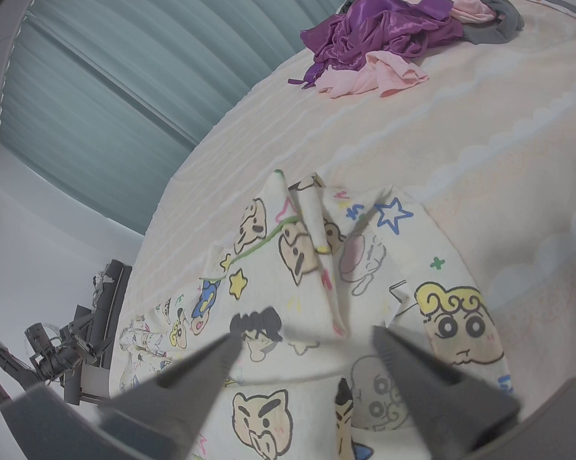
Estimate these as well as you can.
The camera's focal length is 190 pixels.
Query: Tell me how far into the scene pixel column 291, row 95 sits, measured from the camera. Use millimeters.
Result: 381 mm, roughly.
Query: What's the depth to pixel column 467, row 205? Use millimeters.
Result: Depth: 84 mm.
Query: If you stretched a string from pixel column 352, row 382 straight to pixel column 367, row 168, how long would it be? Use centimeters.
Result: I get 15 cm.
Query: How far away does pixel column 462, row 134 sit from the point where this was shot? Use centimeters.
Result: Maybe 10 cm.
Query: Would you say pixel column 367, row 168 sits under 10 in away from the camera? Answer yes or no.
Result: yes
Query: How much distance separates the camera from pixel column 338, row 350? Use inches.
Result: Roughly 4 in from the viewpoint.
